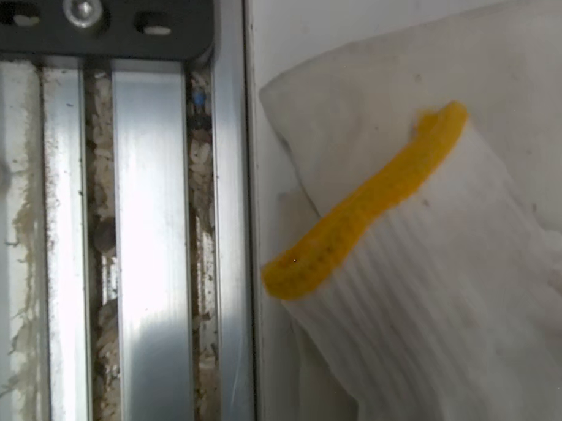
**Find the distance between the surface at (254, 222) and the camera. Give it in metres.**
0.134

**Tell me the distance from the viewpoint to the surface at (177, 389). Give it in metres.**
0.125

**Find the real distance, not the image one, between the surface at (275, 154) and the surface at (3, 3). Give it in metres.**
0.083

**The surface at (29, 137) is how far from the camera? Give it in metres.**
0.117

**Which is further into the scene, the surface at (246, 403) or the surface at (3, 3)?**
surface at (246, 403)

**Estimate how far from the lens the surface at (263, 60) is. Give it in metres.**
0.136

